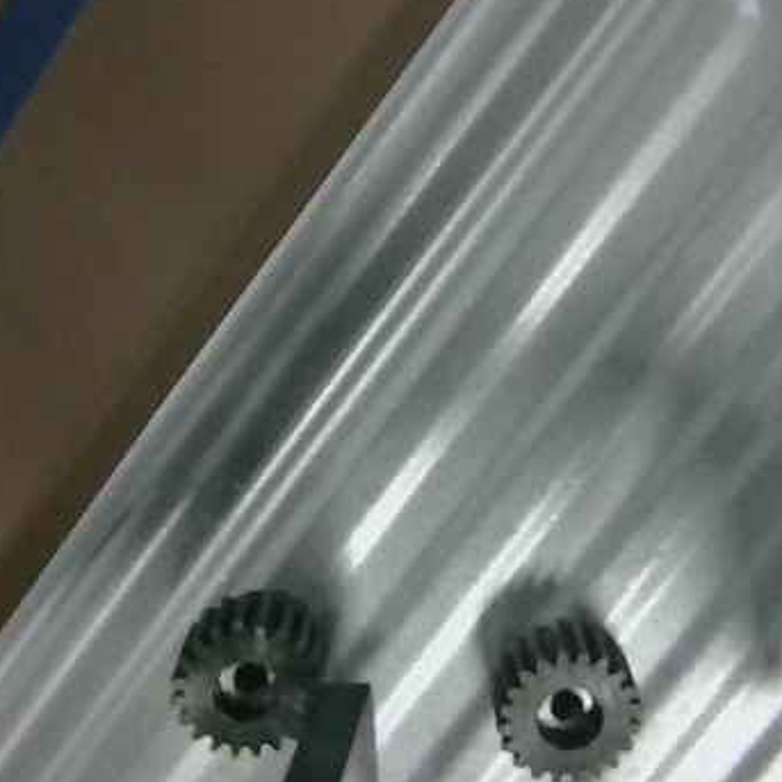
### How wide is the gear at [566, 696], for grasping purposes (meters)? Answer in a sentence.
To fit around the gear at [566, 696], the fingers should spread 0.020 m.

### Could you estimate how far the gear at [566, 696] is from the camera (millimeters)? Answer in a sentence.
Along the camera's viewing axis, the gear at [566, 696] is 160 mm out.

